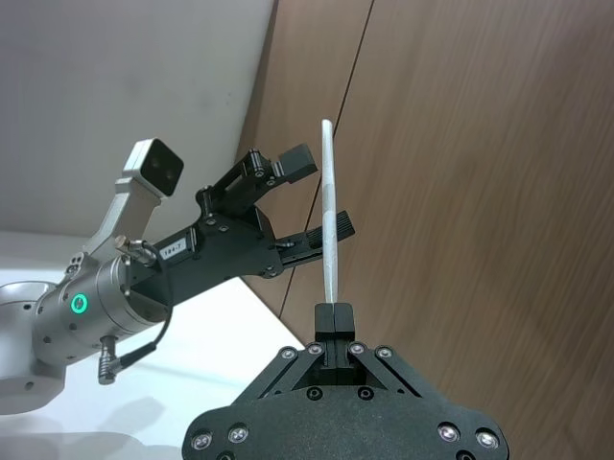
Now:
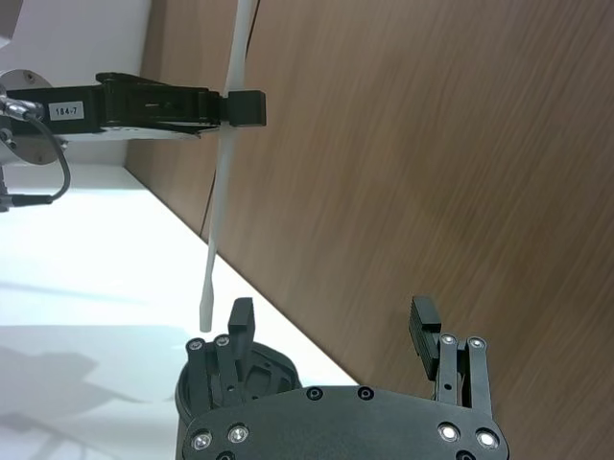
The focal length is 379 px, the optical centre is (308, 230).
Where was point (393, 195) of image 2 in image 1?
[474, 288]
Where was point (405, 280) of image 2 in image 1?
[491, 378]
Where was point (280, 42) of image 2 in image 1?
[360, 143]
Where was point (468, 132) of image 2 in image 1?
[551, 230]
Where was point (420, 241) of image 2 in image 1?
[506, 338]
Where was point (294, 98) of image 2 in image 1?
[372, 192]
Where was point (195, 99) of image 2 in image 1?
moved
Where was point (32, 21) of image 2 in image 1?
[154, 131]
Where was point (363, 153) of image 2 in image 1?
[441, 246]
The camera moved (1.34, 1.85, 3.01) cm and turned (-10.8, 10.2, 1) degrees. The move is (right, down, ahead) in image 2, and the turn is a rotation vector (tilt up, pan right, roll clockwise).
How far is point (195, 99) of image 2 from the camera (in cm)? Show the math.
In image 1: it moved, so can't triangulate
Depth by eye ≈ 19.9 cm
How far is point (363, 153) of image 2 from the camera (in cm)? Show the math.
In image 1: (441, 246)
Lens distortion: small
With the camera's turn undone = (441, 246) rotated by (10.8, -10.2, -1) degrees = (369, 173)
Shift in y = 173 - 153 = 20 px
Pixels from centre = 173 - 230 = -57 px
Depth = (focal length × move down - pixels from centre × move ahead) / shift = (379 × 1.85 - (-57) × 3.01) / 20 = (701.15 - (-171.57)) / 20 = 872.72 / 20 = 43.6 cm
